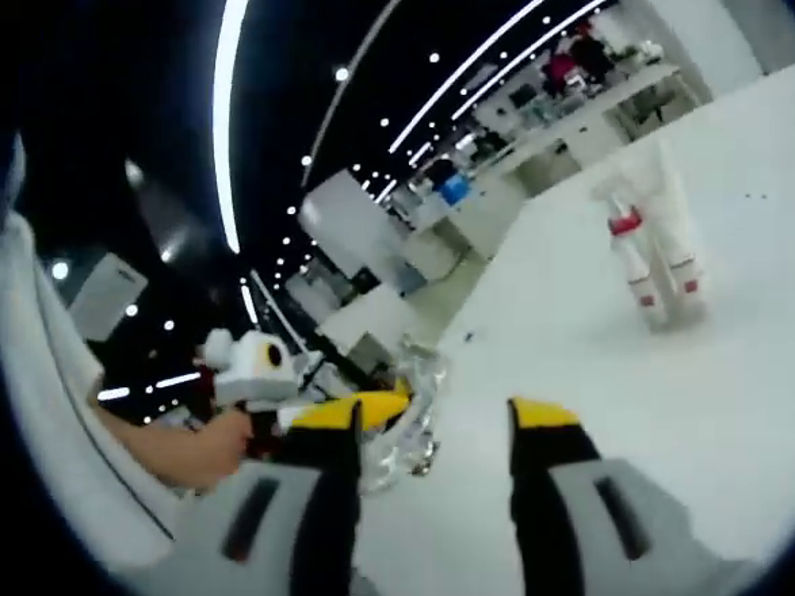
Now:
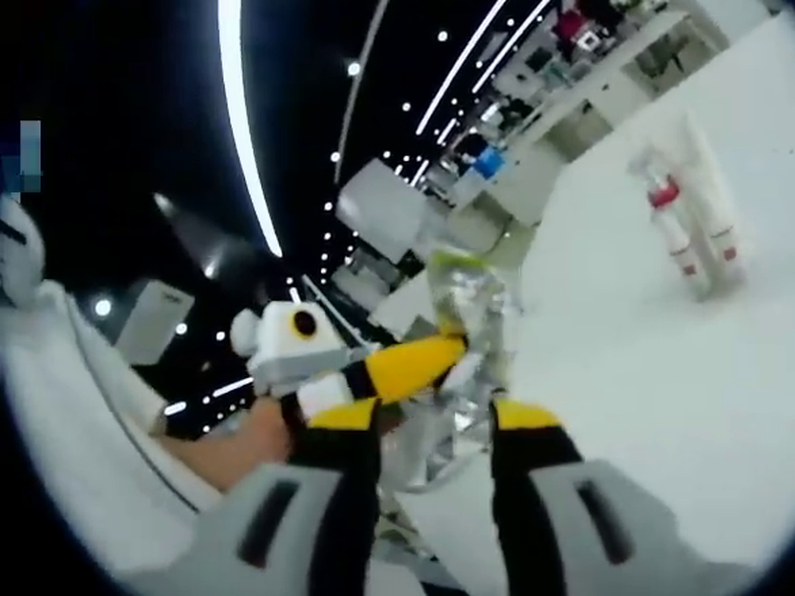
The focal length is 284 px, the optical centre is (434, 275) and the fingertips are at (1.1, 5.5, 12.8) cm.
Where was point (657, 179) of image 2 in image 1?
[620, 206]
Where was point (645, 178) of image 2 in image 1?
[608, 204]
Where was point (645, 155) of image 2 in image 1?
[611, 181]
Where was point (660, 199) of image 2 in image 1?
[621, 227]
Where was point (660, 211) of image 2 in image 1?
[620, 239]
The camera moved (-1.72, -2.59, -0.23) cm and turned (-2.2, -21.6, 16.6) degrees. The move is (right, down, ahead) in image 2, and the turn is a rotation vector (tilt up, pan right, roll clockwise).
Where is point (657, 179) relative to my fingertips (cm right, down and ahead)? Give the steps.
Match in image 1: (620, 206)
Lens distortion: too large to triangulate
Depth: about 19.9 cm
Right of the camera: about 21.5 cm
Down from the camera: about -9.2 cm
Offset = (right, down, depth) - fingertips = (21.5, -9.2, 19.9) - (1.1, 5.5, 12.8) = (20.4, -14.7, 7.1) cm
Between the fingers? no
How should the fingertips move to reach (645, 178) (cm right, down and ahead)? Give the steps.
Match in image 1: (608, 204)
Lens distortion: too large to triangulate
Depth: about 20.9 cm
Right of the camera: about 20.6 cm
Down from the camera: about -9.5 cm
Offset = (right, down, depth) - fingertips = (20.6, -9.5, 20.9) - (1.1, 5.5, 12.8) = (19.5, -15.0, 8.1) cm
Between the fingers? no
